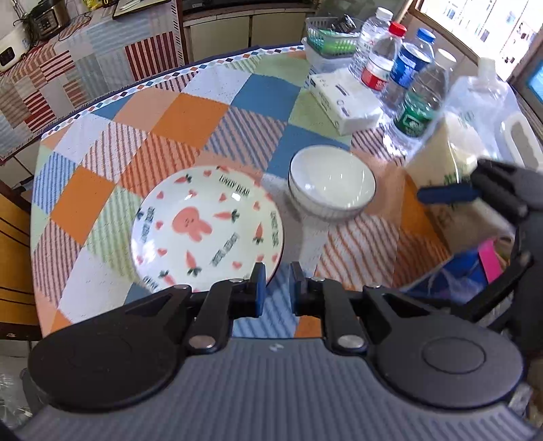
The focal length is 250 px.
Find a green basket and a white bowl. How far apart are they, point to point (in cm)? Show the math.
Green basket: pixel (331, 43), depth ≈ 45.3 cm
White bowl: pixel (331, 183), depth ≈ 33.4 cm
Gap in the image plane ≈ 32.4 cm
Depth gap = 45.3 - 33.4 = 11.9 cm
Total distance = √(gap in the image plane² + depth gap²) = √(32.4² + 11.9²) = 34.5 cm
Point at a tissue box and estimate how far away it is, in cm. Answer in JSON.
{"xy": [351, 106], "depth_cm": 42.4}
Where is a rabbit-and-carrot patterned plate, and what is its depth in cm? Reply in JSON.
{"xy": [202, 228], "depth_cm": 33.4}
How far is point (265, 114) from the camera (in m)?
0.467
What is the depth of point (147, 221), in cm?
31.5
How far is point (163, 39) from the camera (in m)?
0.951
